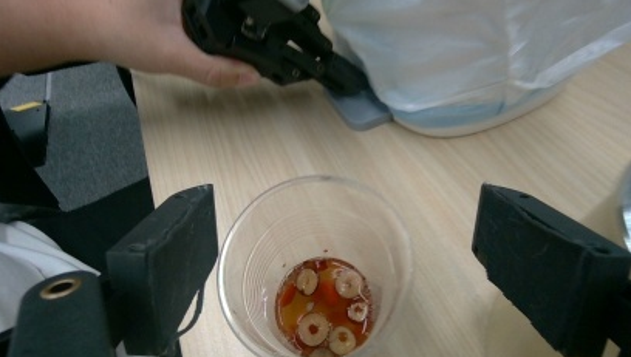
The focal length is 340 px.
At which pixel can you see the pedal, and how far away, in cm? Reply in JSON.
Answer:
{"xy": [359, 112], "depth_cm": 27.3}

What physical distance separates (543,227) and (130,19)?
232mm

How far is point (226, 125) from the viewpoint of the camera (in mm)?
286

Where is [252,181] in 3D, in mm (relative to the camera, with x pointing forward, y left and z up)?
(252, 47, -2)

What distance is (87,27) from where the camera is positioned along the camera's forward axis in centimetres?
20.7

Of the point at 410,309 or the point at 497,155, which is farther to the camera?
the point at 497,155

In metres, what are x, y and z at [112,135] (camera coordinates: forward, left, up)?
(1.158, 0.704, 0.150)

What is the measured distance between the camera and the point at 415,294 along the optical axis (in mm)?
200

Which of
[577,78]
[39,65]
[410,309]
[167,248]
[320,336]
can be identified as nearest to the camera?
[167,248]

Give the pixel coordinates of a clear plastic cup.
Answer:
[316,226]

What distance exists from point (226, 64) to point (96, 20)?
0.082 metres

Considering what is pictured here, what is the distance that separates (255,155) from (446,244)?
0.503 feet

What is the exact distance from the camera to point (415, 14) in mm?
176

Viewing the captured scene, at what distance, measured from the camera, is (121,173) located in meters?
1.060

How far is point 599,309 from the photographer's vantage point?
63mm

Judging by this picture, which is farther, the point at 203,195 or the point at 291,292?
the point at 291,292

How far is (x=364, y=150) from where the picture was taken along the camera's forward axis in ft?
0.864

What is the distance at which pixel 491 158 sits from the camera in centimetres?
25.2

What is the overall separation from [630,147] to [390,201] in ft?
0.619
